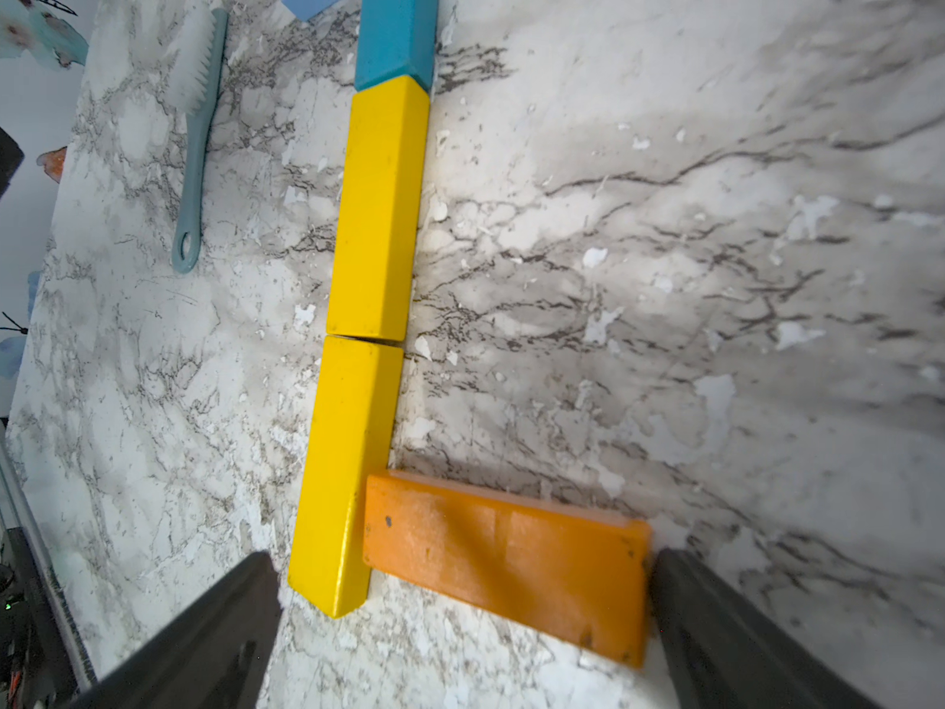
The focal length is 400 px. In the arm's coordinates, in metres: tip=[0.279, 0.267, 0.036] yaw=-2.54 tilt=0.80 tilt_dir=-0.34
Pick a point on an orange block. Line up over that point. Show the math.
Orange block: pixel (543, 562)
Going straight down, the gripper lands at: (492, 557)
Offset right in the image ~ 0.015 m
Offset up in the image ~ 0.002 m
Image right, in the arm's axes = (cos(yaw), sin(yaw)) = (cos(-2.54), sin(-2.54)) = (-0.824, -0.566)
Image up, in the arm's axes = (-sin(yaw), cos(yaw)) = (0.566, -0.824)
Move = offset right * image right + offset up * image up = 0.015 * (-0.824, -0.566) + 0.002 * (0.566, -0.824) = (-0.011, -0.010) m
New position = tip + move = (0.279, 0.267) + (-0.011, -0.010) = (0.268, 0.257) m
Length of the move = sqrt((-0.011)**2 + (-0.010)**2) = 0.015 m
Lined up before moving (within 0.02 m)? 0.015 < 0.02, so yes
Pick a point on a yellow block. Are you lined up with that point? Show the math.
Yellow block: pixel (369, 299)
Going straight down, the gripper lands at: (492, 557)
Offset right in the image ~ -0.048 m
Offset up in the image ~ 0.075 m
Image right, in the arm's axes = (cos(yaw), sin(yaw)) = (cos(-2.54), sin(-2.54)) = (-0.824, -0.566)
Image up, in the arm's axes = (-sin(yaw), cos(yaw)) = (0.566, -0.824)
Move = offset right * image right + offset up * image up = -0.048 * (-0.824, -0.566) + 0.075 * (0.566, -0.824) = (0.082, -0.035) m
New position = tip + move = (0.279, 0.267) + (0.082, -0.035) = (0.361, 0.232) m
Length of the move = sqrt(0.082**2 + (-0.035)**2) = 0.089 m
Lined up (within 0.02 m)? 0.089 >= 0.02, so no
